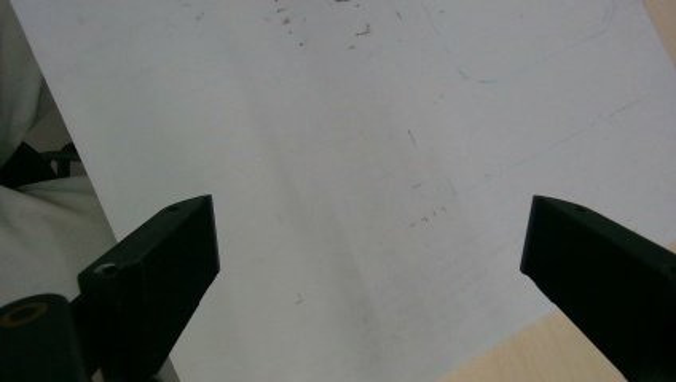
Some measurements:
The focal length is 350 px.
viewer distance to the surface at 402,306 (mm): 270
viewer distance to the surface at 424,314 (mm): 272
viewer distance to the surface at 542,366 (mm): 279
viewer distance to the surface at 656,290 (mm): 62
viewer distance to the surface at 31,110 (mm): 416
viewer distance to the surface at 353,296 (mm): 267
estimated depth of the surface at 188,261 (mm): 81
est. distance the surface at 424,314 to the surface at 656,290 (mm): 224
